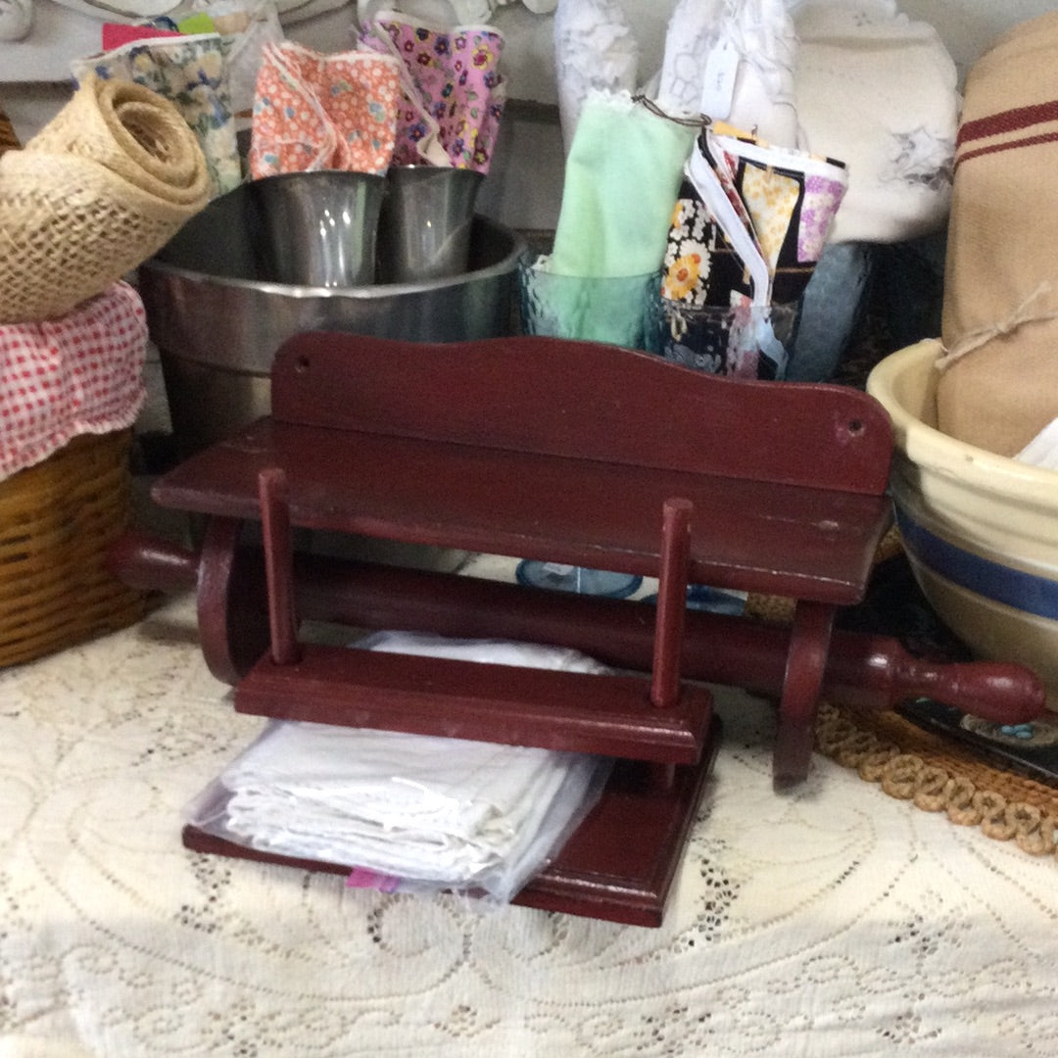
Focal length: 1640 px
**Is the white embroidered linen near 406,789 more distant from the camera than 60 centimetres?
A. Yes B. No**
A

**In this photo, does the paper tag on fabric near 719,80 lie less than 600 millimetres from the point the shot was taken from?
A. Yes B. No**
B

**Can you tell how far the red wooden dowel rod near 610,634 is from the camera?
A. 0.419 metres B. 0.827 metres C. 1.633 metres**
B

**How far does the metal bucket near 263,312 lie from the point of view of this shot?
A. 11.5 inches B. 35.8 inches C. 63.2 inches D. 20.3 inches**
B

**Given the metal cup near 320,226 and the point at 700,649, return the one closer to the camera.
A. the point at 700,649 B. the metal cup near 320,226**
A

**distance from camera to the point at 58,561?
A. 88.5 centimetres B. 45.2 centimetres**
A

